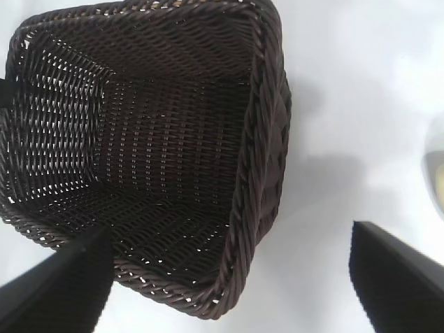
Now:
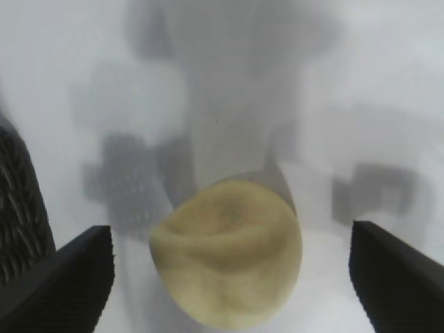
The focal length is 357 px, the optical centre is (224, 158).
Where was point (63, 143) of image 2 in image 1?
[329, 101]
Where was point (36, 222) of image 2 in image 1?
[284, 152]
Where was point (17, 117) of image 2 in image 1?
[292, 75]
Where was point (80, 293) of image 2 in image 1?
on the gripper
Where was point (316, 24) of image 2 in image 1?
out of view
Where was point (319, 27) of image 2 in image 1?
out of view
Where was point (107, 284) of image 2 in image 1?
on the gripper
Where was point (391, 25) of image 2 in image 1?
out of view
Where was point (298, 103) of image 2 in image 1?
out of view
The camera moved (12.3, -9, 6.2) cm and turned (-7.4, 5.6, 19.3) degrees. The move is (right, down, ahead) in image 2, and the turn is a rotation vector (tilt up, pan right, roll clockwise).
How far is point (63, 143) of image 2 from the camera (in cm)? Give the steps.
In image 1: (329, 101)
Lens distortion: small
Corrected for the turn = (329, 101) rotated by (7.4, -5.6, -19.3) degrees = (263, 28)
Disparity in x = 263 − 63 = 200 px
Pixels from centre = 263 − 224 = 39 px
Depth = (focal length × move right − pixels from centre × move ahead) ÷ disparity = (357 × 12.3 − 39 × 6.2) ÷ 200 = (4391.1 − 241.8) ÷ 200 = 4149.3 ÷ 200 = 20.7 cm
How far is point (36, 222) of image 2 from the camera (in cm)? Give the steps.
In image 1: (284, 152)
Lens distortion: small
Corrected for the turn = (284, 152) rotated by (7.4, -5.6, -19.3) degrees = (237, 93)
Disparity in x = 237 − 36 = 201 px
Pixels from centre = 237 − 224 = 13 px
Depth = (focal length × move right − pixels from centre × move ahead) ÷ disparity = (357 × 12.3 − 13 × 6.2) ÷ 201 = (4391.1 − 80.6) ÷ 201 = 4310.5 ÷ 201 = 21.4 cm
